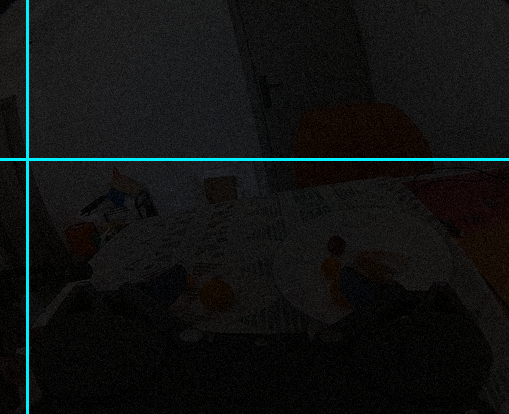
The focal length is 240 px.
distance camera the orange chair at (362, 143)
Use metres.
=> 0.709m
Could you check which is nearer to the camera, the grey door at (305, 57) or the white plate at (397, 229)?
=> The white plate
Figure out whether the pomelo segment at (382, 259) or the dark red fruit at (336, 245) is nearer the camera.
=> The pomelo segment
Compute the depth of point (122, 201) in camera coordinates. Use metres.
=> 1.628m
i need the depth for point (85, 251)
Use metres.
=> 1.982m
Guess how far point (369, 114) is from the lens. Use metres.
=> 0.690m
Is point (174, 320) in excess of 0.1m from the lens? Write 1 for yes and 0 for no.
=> 0
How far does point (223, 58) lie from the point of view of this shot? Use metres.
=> 1.378m
